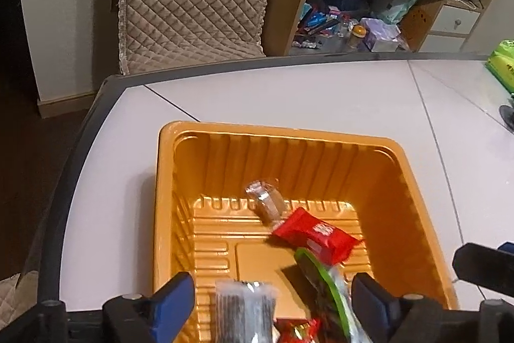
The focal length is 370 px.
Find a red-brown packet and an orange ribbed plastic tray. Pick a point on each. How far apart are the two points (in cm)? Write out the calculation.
Red-brown packet: pixel (329, 243), depth ≈ 29.2 cm
Orange ribbed plastic tray: pixel (354, 182), depth ≈ 34.7 cm
Offset in the image plane ≈ 5.9 cm
Depth offset = 34.7 - 29.2 = 5.5 cm
Straight-line distance = sqrt(offset in the image plane^2 + depth offset^2) = sqrt(5.9^2 + 5.5^2) = 8.1 cm
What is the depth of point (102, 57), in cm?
118.2
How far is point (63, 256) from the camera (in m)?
0.264
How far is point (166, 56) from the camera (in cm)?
100.3
